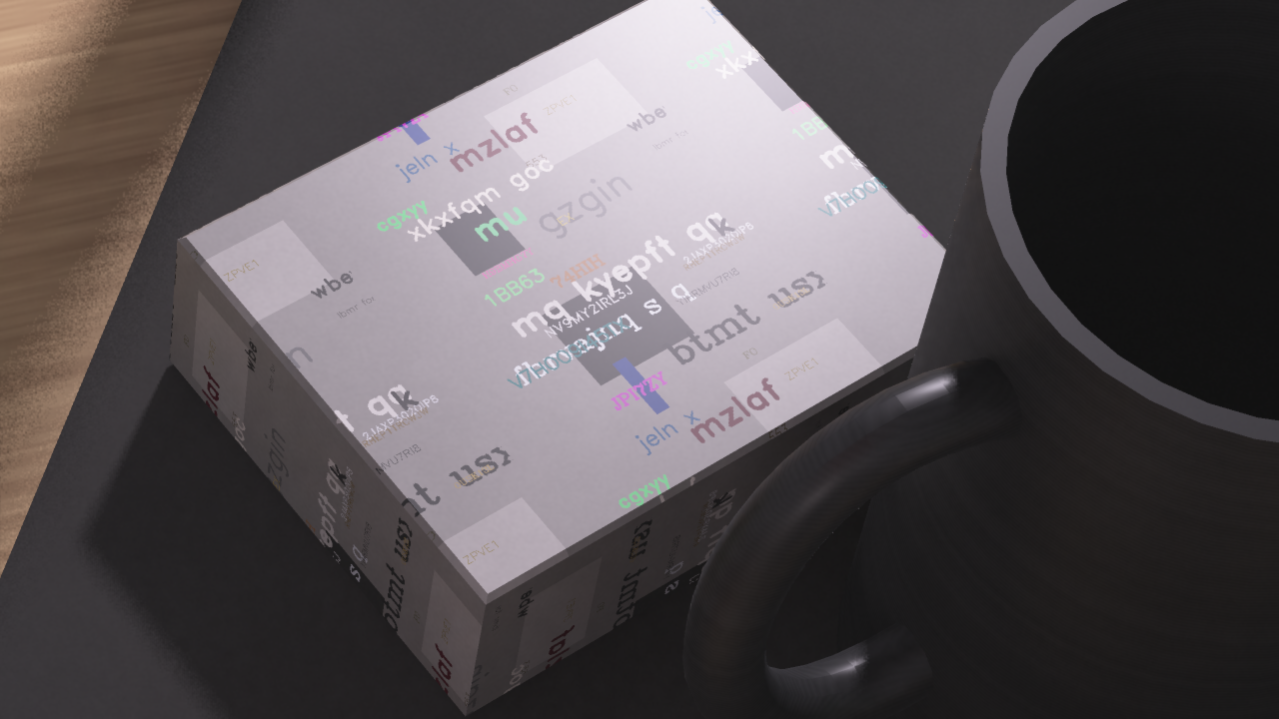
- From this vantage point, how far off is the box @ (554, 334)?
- 56.9 centimetres.
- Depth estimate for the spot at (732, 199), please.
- 58.6 centimetres.
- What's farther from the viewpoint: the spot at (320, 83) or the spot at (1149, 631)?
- The spot at (320, 83).
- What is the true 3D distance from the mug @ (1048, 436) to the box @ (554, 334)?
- 9.2 centimetres.
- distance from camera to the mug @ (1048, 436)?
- 49.9 centimetres.
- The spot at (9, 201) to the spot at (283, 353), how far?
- 7.3 centimetres.
